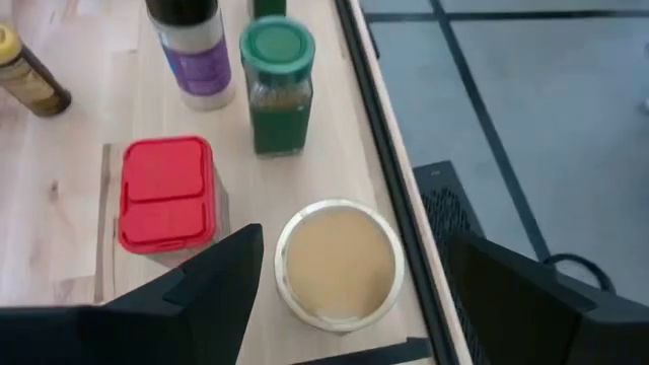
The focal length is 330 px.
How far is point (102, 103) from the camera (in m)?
0.442
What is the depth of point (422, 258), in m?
0.399
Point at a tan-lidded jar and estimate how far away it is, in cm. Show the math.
Pixel: (339, 252)
Opposite edges: (339, 199), (339, 332)
Size in the image = 332 - 199 = 133 px
Physical size ≈ 5.7 cm
Depth = focal length * physical size / size in the image = 330 * 5.7 / 133 = 14.1 cm
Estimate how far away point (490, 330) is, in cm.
8.3
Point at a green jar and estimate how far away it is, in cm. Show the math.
Pixel: (276, 42)
Opposite edges: (248, 89), (310, 81)
Size in the image = sqrt((310 - 248)^2 + (89 - 81)^2) = 63 px
Physical size ≈ 3.9 cm
Depth = focal length * physical size / size in the image = 330 * 3.9 / 63 = 20.4 cm
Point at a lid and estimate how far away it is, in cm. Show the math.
Pixel: (167, 203)
Opposite edges: (161, 138), (170, 250)
Size in the image = sqrt((170 - 161)^2 + (250 - 138)^2) = 112 px
Physical size ≈ 6.4 cm
Depth = focal length * physical size / size in the image = 330 * 6.4 / 112 = 18.9 cm
